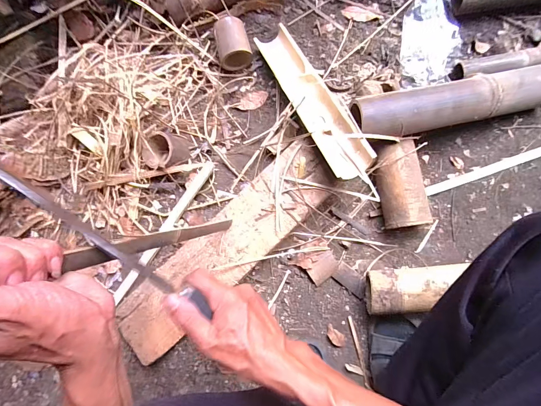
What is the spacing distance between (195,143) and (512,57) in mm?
662

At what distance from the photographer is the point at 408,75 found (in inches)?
23.95

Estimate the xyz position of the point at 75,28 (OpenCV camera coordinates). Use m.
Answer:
(-0.444, -0.402, 0.741)

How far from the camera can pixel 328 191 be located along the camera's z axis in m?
0.562

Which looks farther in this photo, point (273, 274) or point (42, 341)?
point (273, 274)

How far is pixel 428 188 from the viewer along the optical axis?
1.923 ft

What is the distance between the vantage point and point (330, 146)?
0.521 metres

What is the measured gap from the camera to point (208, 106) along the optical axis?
66.2 centimetres

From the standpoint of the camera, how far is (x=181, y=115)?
66.4 cm

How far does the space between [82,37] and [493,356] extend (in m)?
0.954

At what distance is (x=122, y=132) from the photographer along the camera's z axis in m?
0.601

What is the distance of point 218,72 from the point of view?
0.682 metres

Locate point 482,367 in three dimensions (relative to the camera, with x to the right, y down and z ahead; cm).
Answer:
(21.5, 16.7, 29.0)

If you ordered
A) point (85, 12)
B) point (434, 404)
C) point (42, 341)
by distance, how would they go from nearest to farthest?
1. point (42, 341)
2. point (434, 404)
3. point (85, 12)

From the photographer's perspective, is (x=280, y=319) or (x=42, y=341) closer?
(x=42, y=341)

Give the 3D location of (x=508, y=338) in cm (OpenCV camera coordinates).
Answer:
(22.8, 13.0, 27.3)

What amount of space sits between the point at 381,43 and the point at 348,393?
0.646 metres

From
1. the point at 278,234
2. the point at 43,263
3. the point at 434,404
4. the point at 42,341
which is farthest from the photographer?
the point at 278,234

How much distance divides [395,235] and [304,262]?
0.188 m

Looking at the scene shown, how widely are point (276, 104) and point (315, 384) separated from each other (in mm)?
535

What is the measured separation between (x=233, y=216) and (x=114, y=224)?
0.826 ft

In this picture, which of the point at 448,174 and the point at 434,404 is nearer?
the point at 434,404

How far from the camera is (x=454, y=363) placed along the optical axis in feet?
1.079
